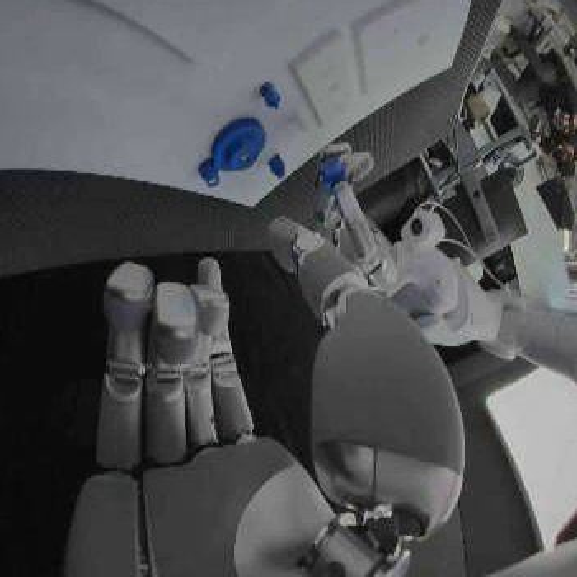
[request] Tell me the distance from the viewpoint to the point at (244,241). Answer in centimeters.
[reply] about 54.7 cm
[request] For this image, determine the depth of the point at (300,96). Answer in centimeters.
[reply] about 20.4 cm
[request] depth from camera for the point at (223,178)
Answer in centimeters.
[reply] about 26.8 cm
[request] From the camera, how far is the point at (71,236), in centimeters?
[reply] about 16.8 cm
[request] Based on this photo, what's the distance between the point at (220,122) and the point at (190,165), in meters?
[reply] about 0.052 m
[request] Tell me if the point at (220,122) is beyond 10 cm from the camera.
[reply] yep
